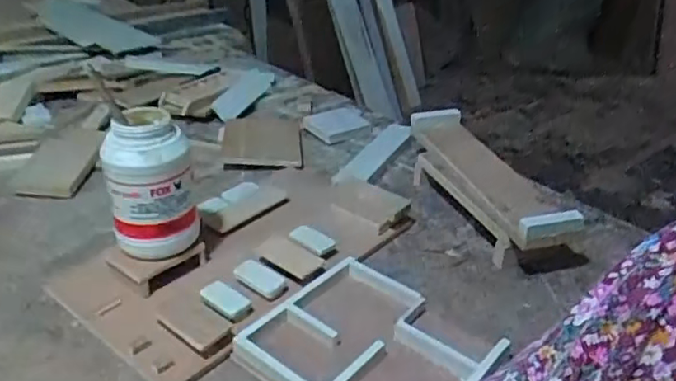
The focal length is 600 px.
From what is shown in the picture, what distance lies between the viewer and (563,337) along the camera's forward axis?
0.303 metres

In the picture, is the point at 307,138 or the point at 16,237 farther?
the point at 307,138

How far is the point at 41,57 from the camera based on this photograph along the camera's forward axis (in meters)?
1.749

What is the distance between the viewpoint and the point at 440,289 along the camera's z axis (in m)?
0.760

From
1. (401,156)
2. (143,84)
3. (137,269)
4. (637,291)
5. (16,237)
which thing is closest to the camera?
(637,291)

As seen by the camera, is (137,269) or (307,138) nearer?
(137,269)

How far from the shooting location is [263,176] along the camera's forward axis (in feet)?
3.282

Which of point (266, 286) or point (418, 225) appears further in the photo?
point (418, 225)

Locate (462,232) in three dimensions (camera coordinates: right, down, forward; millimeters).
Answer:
(180, 61, 873)

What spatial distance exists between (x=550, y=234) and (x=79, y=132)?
911 millimetres

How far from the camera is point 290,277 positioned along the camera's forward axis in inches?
29.11

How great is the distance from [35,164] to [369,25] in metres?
1.704

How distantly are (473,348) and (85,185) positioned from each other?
65.5cm

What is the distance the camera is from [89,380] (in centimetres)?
62.1

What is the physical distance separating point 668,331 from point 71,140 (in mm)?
1122

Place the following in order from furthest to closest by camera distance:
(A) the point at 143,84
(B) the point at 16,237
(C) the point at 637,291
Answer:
(A) the point at 143,84 → (B) the point at 16,237 → (C) the point at 637,291

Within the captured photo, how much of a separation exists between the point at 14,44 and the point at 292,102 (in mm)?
1296

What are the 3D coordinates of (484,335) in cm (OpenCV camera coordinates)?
(16.8, 16.6, 69.1)

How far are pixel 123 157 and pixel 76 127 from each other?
2.041 feet

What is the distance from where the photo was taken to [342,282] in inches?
29.07

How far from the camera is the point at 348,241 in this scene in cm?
81.0

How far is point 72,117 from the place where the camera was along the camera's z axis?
125.3cm

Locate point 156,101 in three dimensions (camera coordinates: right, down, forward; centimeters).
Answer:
(-40.3, -19.7, 133.7)
